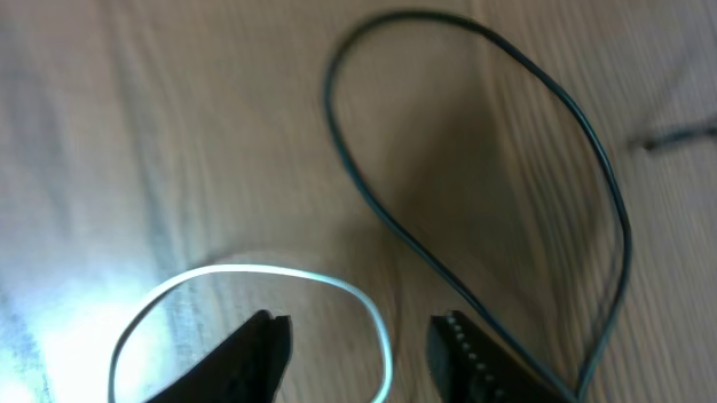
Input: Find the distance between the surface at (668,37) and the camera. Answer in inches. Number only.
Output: 10.3
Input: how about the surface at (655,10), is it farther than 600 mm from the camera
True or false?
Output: False.
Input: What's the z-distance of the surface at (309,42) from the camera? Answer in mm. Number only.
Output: 198
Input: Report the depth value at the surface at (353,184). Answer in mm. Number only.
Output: 197
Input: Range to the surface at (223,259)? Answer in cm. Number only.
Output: 17.9
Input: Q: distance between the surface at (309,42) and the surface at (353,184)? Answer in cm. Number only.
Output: 8.0
